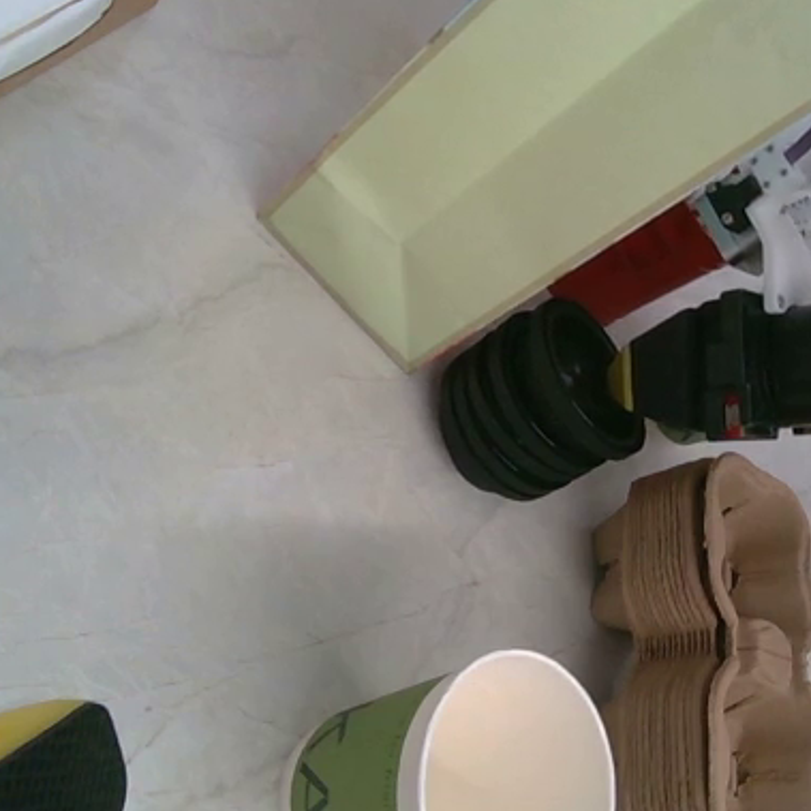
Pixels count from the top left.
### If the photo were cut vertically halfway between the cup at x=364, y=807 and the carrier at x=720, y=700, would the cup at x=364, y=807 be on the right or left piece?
left

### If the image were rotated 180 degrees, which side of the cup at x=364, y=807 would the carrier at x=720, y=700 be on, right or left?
left

